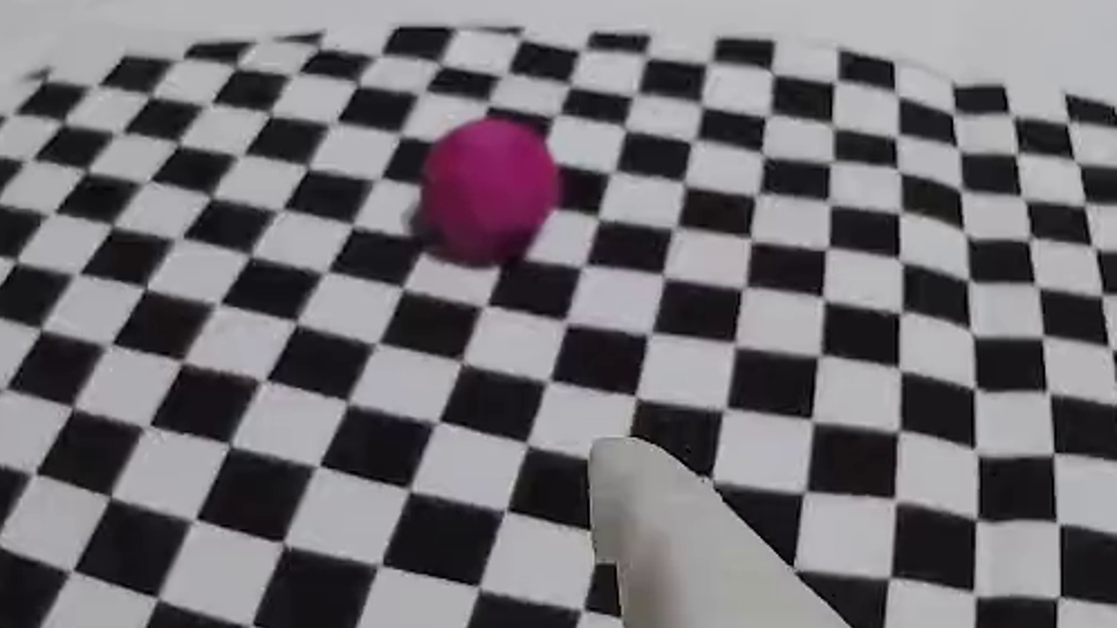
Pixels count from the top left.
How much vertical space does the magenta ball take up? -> 1.2 inches.
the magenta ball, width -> 1.3 inches.
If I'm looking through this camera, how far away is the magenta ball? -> 11.4 inches.
